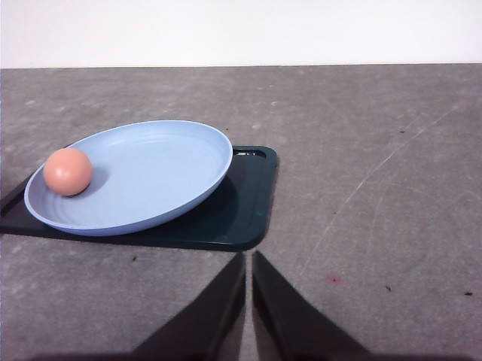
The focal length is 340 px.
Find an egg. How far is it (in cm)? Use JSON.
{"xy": [68, 168], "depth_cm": 32.1}
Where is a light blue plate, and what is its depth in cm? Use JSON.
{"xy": [158, 168], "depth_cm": 37.2}
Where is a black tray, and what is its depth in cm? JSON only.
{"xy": [230, 222], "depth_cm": 30.1}
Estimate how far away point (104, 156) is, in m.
0.39
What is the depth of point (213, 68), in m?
0.70
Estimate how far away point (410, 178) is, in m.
0.35
